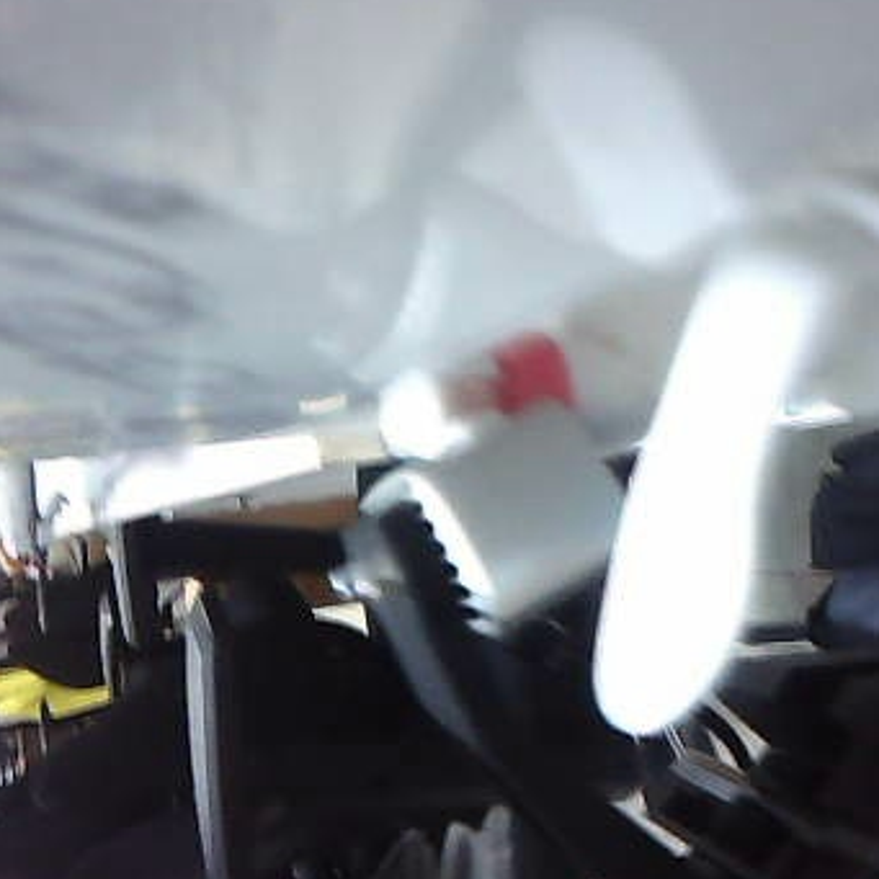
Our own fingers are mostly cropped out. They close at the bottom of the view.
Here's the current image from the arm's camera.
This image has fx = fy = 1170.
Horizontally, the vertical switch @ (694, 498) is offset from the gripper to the right.
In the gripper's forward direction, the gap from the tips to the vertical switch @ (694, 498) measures 3 cm.
